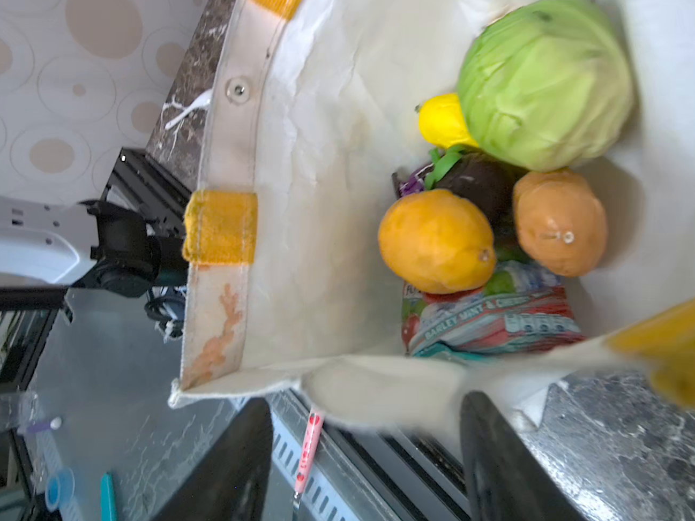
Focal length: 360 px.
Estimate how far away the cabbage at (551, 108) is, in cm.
18.1
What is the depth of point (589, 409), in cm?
26.9
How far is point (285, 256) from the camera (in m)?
0.23
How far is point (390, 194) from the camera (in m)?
0.30
